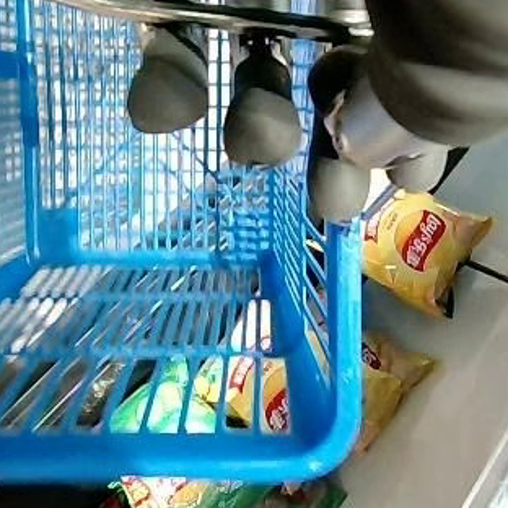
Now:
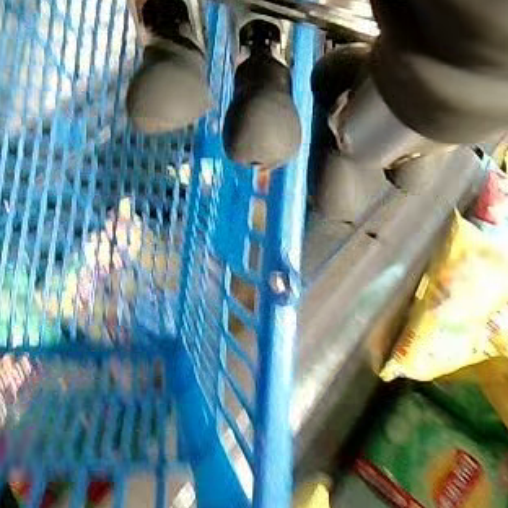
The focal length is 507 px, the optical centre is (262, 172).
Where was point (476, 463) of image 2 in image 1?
out of view
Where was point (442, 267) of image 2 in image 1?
out of view
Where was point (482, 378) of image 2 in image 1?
out of view
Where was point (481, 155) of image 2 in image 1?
out of view
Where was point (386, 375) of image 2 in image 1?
out of view
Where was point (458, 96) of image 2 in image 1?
on the gripper
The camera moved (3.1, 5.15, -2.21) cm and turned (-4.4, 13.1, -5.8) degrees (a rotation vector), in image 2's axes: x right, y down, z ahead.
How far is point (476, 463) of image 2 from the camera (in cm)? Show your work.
In image 1: out of view, so can't triangulate
Depth: about 65.1 cm
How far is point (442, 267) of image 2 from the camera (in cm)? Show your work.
In image 1: out of view, so can't triangulate
Depth: about 64.1 cm
